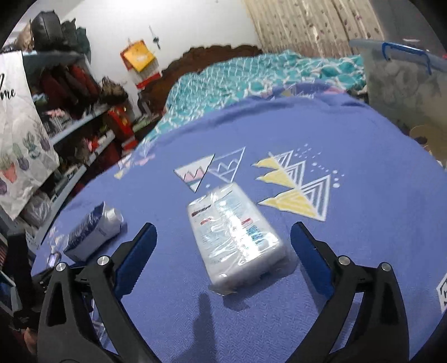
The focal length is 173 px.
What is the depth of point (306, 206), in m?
0.165
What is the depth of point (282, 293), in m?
0.108
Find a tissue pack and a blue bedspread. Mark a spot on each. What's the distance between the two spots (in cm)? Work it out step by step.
Tissue pack: pixel (236, 233), depth: about 13.2 cm
Blue bedspread: pixel (363, 223), depth: about 11.9 cm
Difference in the image plane: about 12.2 cm
Depth difference = 13.2 - 11.9 = 1.3 cm
Total distance = sqrt(difference in the image plane^2 + depth difference^2) = sqrt(12.2^2 + 1.3^2) = 12.3 cm
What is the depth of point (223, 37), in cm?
170.9
